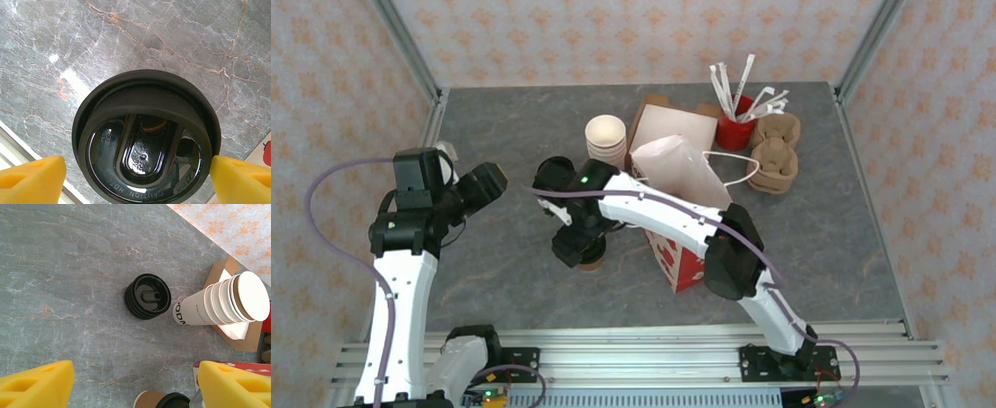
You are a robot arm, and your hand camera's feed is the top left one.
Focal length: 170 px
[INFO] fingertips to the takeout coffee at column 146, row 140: 18 mm.
